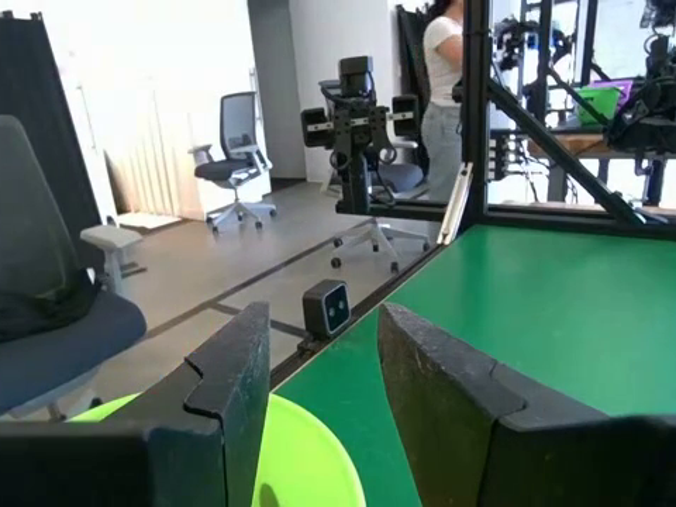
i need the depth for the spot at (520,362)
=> 0.4 meters
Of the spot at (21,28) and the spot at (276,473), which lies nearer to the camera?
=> the spot at (276,473)
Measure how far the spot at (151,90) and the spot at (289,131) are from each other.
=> 1.5 meters
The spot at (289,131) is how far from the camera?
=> 5.0 meters
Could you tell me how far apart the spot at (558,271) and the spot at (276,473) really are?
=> 0.5 meters
